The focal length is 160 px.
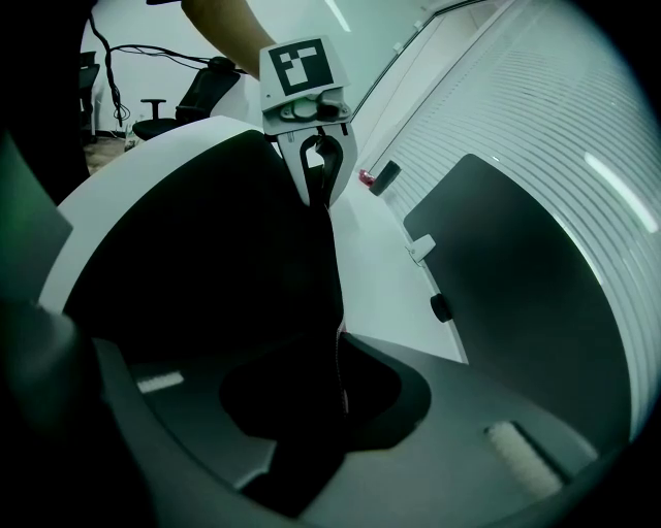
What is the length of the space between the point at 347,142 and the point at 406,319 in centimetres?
24.0

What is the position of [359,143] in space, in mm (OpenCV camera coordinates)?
(325, -1274, 1506)

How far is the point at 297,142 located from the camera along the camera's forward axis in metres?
0.15

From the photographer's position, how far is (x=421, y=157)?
39.6 centimetres

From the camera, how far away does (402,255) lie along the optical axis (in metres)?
0.30

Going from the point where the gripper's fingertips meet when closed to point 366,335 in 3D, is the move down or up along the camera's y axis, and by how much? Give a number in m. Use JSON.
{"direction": "down", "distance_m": 0.025}

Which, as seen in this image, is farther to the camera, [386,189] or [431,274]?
[386,189]

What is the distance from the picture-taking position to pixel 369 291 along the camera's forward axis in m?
0.19

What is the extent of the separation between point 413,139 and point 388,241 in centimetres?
43.9

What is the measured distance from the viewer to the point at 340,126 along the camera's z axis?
0.508ft

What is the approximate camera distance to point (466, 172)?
23.8cm

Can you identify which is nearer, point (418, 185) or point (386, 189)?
point (418, 185)

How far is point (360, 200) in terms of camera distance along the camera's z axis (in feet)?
1.23

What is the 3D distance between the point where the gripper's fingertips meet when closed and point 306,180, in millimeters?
165

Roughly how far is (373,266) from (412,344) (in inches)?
4.70

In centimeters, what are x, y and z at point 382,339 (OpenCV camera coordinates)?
(5.6, 8.9, 15.2)

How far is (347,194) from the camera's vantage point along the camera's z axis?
0.35 metres

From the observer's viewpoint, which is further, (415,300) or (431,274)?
(431,274)

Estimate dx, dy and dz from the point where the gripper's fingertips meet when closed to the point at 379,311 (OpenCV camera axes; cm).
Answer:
(6.5, 1.2, 6.9)

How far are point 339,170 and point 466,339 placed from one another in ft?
1.07

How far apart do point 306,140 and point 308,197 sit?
6.9 cm

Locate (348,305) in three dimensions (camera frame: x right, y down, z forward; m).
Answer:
(0.019, 0.051, 0.159)

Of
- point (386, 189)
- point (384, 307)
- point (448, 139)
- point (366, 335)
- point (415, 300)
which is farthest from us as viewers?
point (386, 189)

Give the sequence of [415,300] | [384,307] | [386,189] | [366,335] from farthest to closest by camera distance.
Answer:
[386,189], [415,300], [384,307], [366,335]

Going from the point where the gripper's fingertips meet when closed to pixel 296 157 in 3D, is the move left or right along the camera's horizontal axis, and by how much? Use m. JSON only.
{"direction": "left", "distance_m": 0.033}

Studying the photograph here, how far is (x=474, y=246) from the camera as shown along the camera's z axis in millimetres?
217

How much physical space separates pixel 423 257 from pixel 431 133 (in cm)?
41.7
